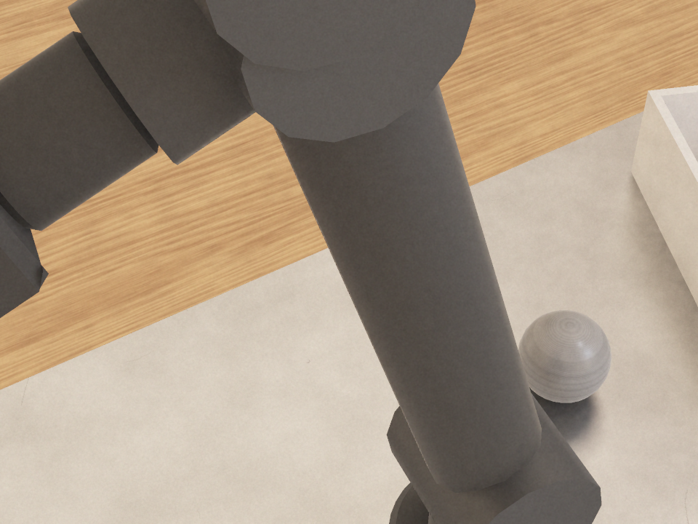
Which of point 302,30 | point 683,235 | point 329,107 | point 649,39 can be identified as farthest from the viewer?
point 649,39

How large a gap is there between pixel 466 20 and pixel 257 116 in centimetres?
207.8

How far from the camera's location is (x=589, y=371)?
808 mm

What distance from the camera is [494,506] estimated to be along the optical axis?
25.33 inches

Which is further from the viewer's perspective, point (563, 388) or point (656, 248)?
point (656, 248)

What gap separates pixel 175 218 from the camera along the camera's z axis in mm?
2290

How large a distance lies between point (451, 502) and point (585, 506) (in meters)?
0.070

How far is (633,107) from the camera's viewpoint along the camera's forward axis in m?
2.513

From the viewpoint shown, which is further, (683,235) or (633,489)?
(683,235)

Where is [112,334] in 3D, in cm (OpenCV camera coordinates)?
(-36.7, 11.2, 210.6)

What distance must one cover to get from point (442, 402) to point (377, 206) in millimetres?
136

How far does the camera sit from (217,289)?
7.139 feet

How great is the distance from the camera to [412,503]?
2.456 ft

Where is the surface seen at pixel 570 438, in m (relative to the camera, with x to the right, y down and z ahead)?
(0.135, 0.107, 0.825)

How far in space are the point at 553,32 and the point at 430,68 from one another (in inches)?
90.96

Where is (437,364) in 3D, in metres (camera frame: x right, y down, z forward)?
(0.037, 0.042, 0.563)

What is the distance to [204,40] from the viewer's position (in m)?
0.407

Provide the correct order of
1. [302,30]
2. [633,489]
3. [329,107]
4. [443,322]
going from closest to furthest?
[302,30] → [329,107] → [443,322] → [633,489]

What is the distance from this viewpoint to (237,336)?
88.0cm

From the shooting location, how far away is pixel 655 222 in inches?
37.79

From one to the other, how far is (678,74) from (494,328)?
212.8 cm

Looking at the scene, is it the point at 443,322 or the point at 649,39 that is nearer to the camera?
the point at 443,322

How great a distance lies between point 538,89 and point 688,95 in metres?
1.621
